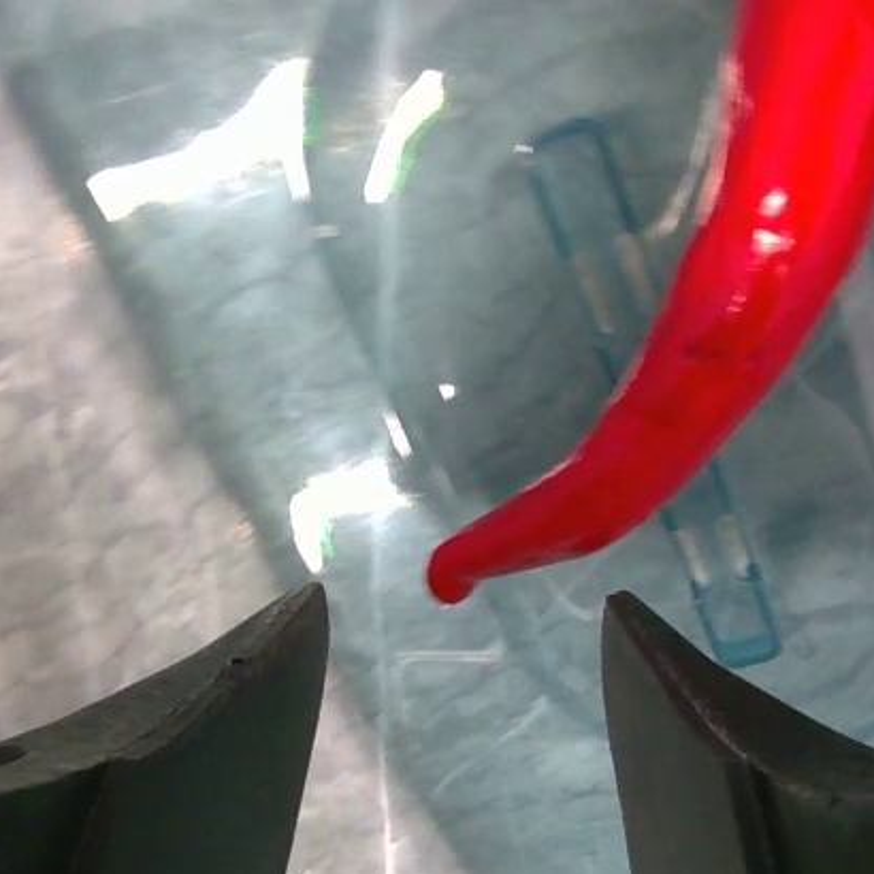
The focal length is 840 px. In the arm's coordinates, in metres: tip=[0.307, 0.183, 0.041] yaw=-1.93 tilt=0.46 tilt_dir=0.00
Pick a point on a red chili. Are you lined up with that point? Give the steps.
Red chili: at (821, 75)
Going straight down, the gripper lands at: (466, 593)
Gap right in the picture ≈ 0.047 m
Gap up in the picture ≈ 0.084 m
Picture right, in the arm's axes = (cos(yaw), sin(yaw)) = (cos(-1.93), sin(-1.93)) = (-0.352, -0.936)
Picture up, in the arm's axes = (-sin(yaw), cos(yaw)) = (0.936, -0.352)
Move = gap right × picture right + gap up × picture up = 0.047 × (-0.352, -0.936) + 0.084 × (0.936, -0.352) = (0.062, -0.074) m
New position = tip + move = (0.307, 0.183) + (0.062, -0.074) = (0.369, 0.109) m
Distance to move = √(0.062² + (-0.074)²) = 0.097 m
Lined up (within 0.02 m)? 0.097 ≥ 0.02, so no
